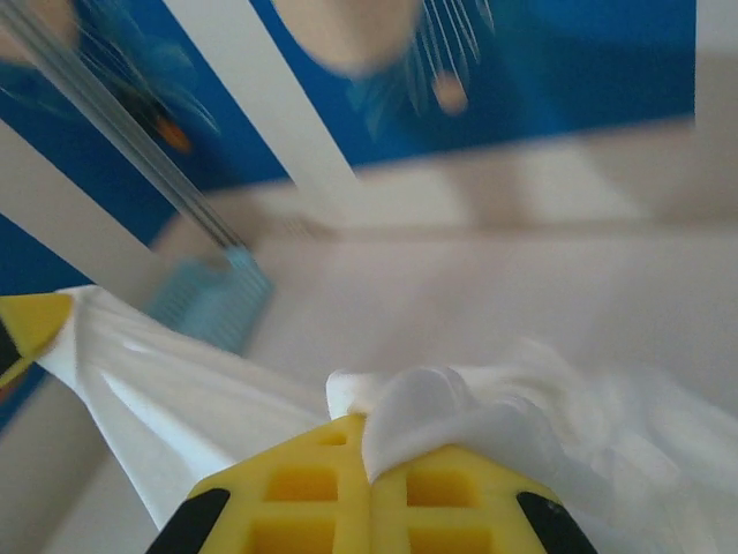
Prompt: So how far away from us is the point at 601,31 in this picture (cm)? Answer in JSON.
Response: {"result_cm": 40.1}

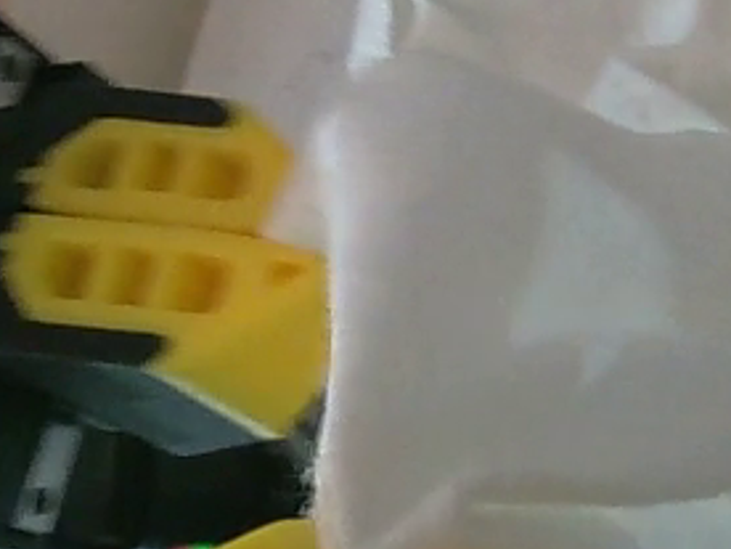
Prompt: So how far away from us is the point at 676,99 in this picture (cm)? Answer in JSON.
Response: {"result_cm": 31.4}

